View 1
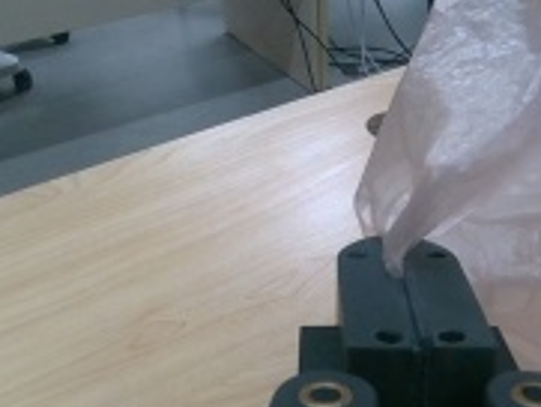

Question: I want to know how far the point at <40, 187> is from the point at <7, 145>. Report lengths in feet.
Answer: 4 ft

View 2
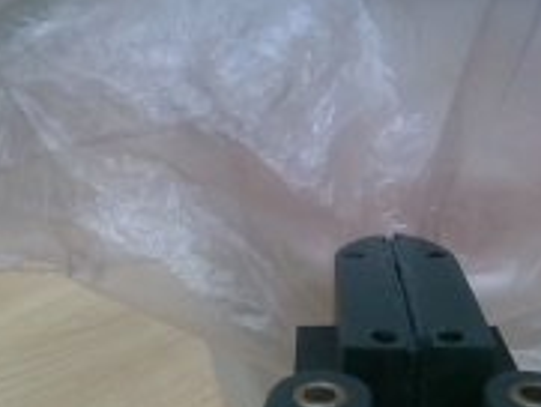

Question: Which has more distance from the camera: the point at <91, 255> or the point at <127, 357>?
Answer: the point at <127, 357>

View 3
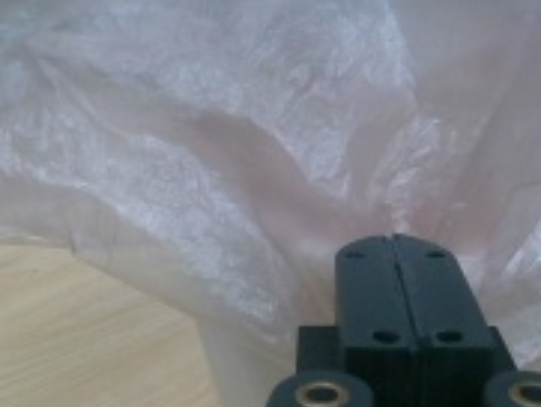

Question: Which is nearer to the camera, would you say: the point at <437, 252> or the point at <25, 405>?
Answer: the point at <437, 252>

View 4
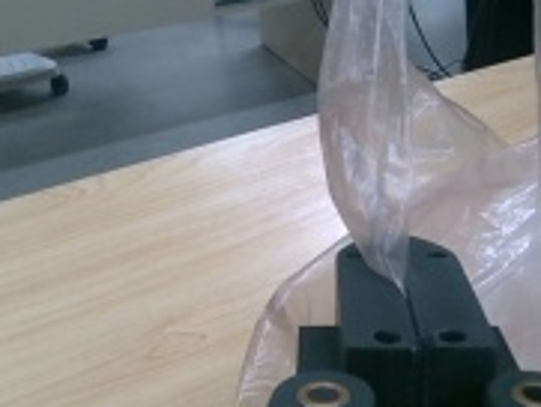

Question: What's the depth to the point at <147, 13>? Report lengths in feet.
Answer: 5 ft

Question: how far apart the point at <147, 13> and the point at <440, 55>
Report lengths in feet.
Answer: 3 ft

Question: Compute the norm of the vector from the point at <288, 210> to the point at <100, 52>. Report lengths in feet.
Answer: 6 ft

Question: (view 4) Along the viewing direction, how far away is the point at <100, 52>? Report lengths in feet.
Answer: 7 ft

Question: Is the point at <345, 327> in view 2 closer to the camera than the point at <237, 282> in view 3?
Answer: yes

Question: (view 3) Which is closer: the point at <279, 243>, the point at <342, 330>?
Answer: the point at <342, 330>

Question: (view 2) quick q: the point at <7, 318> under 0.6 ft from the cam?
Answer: no

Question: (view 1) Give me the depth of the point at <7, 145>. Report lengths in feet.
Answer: 6 ft

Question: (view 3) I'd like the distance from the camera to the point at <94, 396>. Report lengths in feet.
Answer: 1 ft

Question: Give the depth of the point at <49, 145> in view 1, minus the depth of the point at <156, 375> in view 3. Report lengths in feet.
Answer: 5 ft

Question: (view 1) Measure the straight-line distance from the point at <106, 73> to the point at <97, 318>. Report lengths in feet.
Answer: 6 ft

